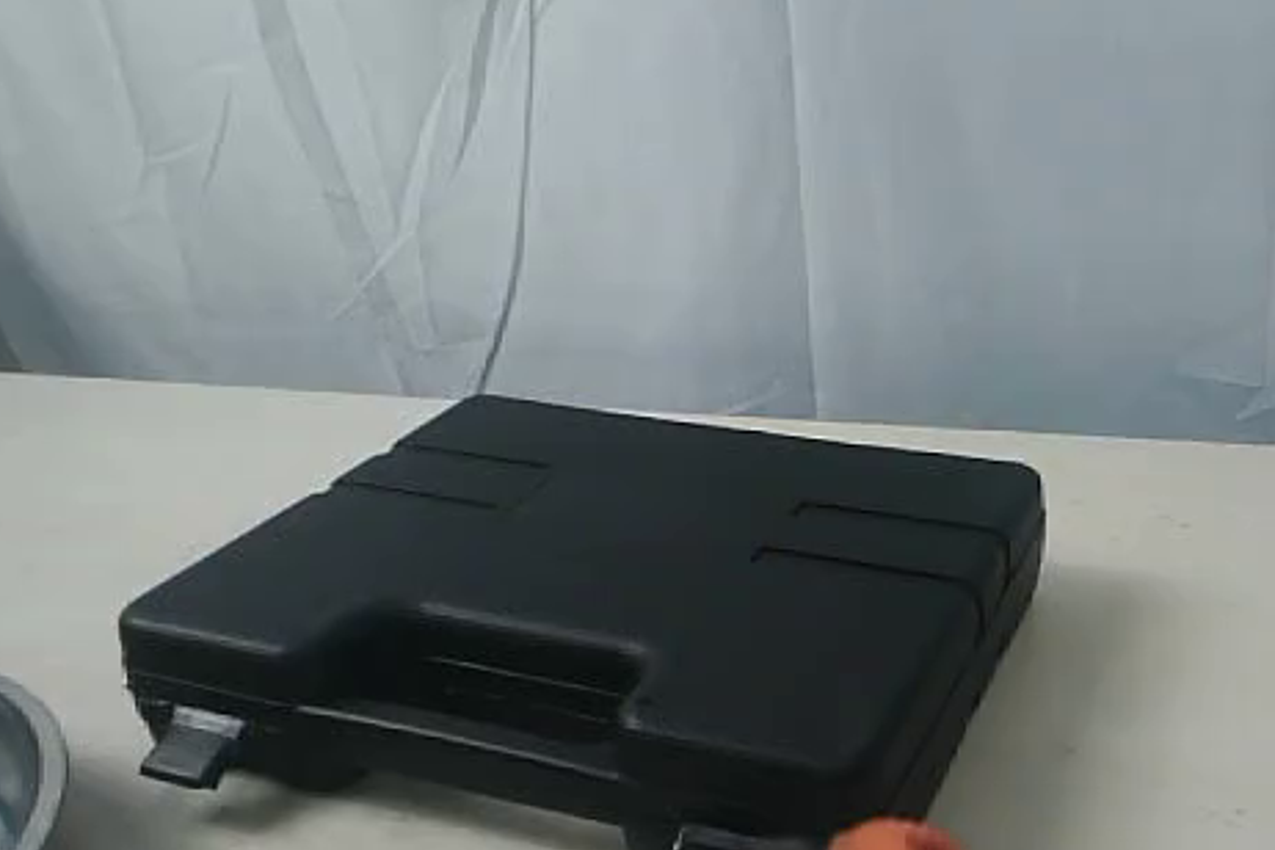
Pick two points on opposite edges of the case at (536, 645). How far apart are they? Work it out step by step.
Real size ≈ 28.4 cm
Endpoints: (139, 596), (977, 701)
Size in pixels = √((977 - 139)² + (701 - 596)²) = 845 px
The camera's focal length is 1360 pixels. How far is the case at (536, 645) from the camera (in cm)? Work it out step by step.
Depth = focal length · real size / size in pixels = 1360 · 28.4 / 845 = 45.7 cm
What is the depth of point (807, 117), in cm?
72.5
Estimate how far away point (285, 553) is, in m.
0.488
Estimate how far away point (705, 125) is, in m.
0.741
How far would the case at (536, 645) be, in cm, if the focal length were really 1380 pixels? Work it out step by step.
Depth = focal length · real size / size in pixels = 1380 · 28.4 / 845 = 46.4 cm
